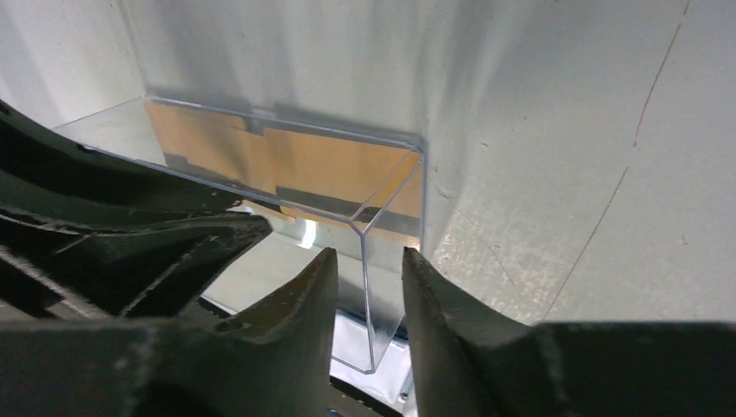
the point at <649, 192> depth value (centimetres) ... 13.4
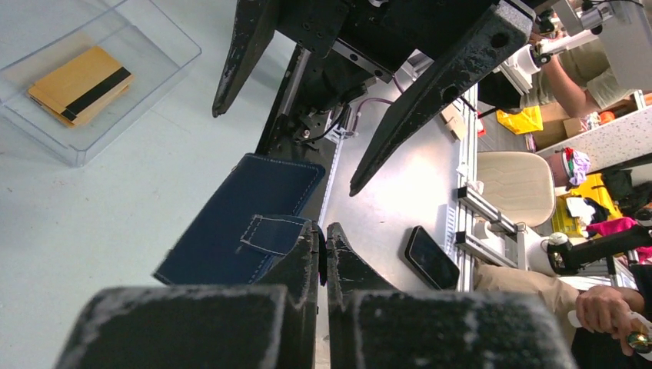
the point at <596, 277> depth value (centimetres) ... 83.6
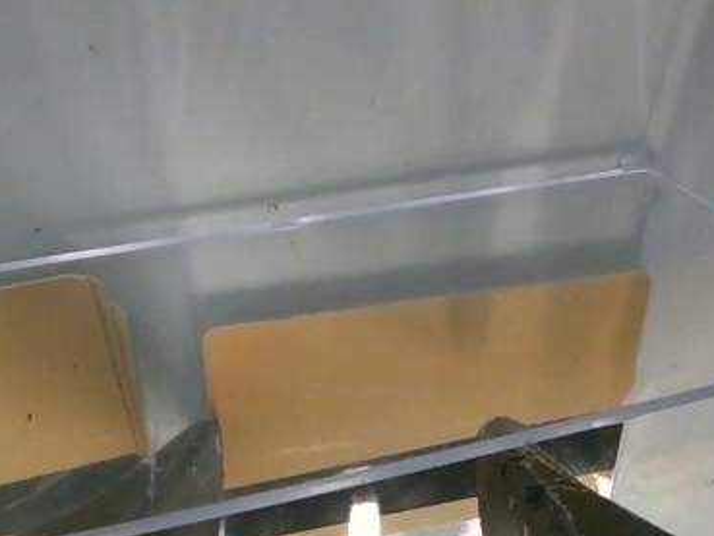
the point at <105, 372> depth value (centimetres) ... 13.8
